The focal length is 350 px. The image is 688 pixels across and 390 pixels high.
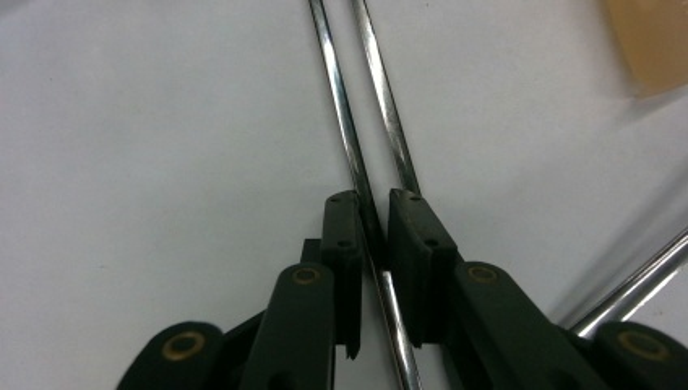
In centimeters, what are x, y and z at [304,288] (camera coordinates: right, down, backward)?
(-0.7, 1.6, -6.2)

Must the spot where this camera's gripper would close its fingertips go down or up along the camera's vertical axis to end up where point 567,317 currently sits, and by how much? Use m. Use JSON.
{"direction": "down", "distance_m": 0.031}

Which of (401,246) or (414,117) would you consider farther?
(414,117)

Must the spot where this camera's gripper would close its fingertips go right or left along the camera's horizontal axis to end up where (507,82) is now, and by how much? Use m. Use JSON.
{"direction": "right", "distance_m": 0.040}

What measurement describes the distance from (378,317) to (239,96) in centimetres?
7.7

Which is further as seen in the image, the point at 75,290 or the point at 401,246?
the point at 75,290

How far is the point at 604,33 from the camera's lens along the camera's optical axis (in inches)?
4.19

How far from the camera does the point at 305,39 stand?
0.349ft

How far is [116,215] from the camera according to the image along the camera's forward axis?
109mm

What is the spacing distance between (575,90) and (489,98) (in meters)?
0.027

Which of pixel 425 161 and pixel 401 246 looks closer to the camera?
pixel 401 246

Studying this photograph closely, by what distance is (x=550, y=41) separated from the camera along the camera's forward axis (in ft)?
0.350

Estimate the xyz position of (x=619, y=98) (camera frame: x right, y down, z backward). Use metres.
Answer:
(0.085, -0.030, -0.107)

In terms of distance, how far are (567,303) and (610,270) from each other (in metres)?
0.017

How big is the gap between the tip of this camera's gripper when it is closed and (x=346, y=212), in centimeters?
3.0

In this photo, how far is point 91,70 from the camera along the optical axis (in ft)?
0.350

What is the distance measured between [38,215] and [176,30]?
7.2cm

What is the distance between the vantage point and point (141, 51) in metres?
0.106

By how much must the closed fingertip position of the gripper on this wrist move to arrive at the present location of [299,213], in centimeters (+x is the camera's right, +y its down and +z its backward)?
(-2.3, -0.2, 0.5)

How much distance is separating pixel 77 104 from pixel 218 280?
0.226 ft

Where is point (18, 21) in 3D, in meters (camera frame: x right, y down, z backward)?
(-0.098, -0.052, -0.106)

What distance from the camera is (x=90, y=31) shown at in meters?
0.106

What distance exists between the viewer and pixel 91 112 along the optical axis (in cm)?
10.7

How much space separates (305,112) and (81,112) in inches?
2.71

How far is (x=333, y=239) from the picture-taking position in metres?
0.074
